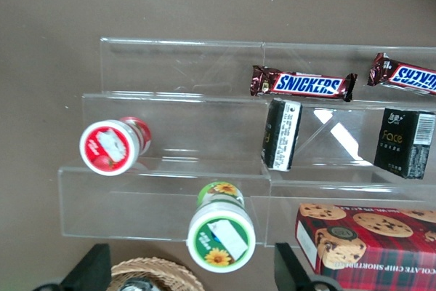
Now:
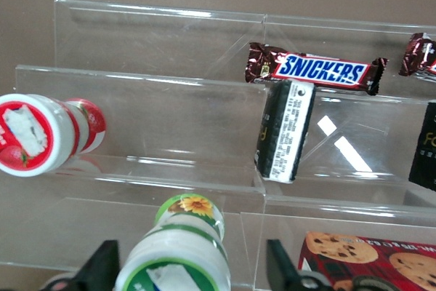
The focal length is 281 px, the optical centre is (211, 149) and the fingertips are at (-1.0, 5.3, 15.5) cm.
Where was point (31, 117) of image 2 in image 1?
[115, 136]
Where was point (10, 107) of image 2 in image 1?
[101, 130]
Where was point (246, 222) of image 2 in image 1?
[256, 203]
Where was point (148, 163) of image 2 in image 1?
[182, 161]
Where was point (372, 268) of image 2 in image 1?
[340, 221]
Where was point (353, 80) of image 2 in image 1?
[332, 91]
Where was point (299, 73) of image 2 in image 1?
[291, 87]
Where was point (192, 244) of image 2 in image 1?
[231, 208]
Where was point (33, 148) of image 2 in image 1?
[116, 156]
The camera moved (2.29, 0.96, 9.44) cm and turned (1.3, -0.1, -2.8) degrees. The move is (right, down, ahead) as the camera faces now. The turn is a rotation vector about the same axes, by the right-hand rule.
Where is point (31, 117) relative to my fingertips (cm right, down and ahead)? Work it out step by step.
Same point in image 1: (115, 136)
Lens distortion: small
With the camera's turn undone = (115, 136) rotated by (-1.3, 0.1, 2.8) degrees = (116, 138)
Disparity in x = 116 − 31 = 85 px
Pixels from centre = 116 − 211 = -95 px
Depth = (focal length × move right − pixels from centre × move ahead) ÷ disparity = (281 × 2.29 − (-95) × 9.44) ÷ 85 = (643.49 − (-896.8)) ÷ 85 = 1540.29 ÷ 85 = 18.1 cm
Right of the camera = (x − centre x) × depth ÷ focal length = (31 − 211) × 18.1 ÷ 281 = -11.6 cm
Down from the camera = (y − centre y) × depth ÷ focal length = (117 − 149) × 18.1 ÷ 281 = -2.1 cm
From the fingertips = (right, down, depth) − fingertips = (-11.6, -2.1, 18.1) − (-1.0, 5.3, 15.5) = (-10.6, -7.4, 2.6) cm
Would the fingertips close on that exact spot? no
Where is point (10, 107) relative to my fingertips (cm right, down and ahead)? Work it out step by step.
Same point in image 1: (101, 130)
Lens distortion: small
With the camera's turn undone = (101, 130) rotated by (-1.3, 0.1, 2.8) degrees = (103, 131)
Disparity in x = 103 − 10 = 93 px
Pixels from centre = 103 − 211 = -108 px
Depth = (focal length × move right − pixels from centre × move ahead) ÷ disparity = (281 × 2.29 − (-108) × 9.44) ÷ 93 = (643.49 − (-1019.52)) ÷ 93 = 1663.01 ÷ 93 = 17.9 cm
Right of the camera ≈ -13.0 cm
Down from the camera ≈ -2.7 cm
From the fingertips = (right, down, depth) − fingertips = (-13.0, -2.7, 17.9) − (-1.0, 5.3, 15.5) = (-12.0, -8.0, 2.4) cm
Would the fingertips close on that exact spot? no
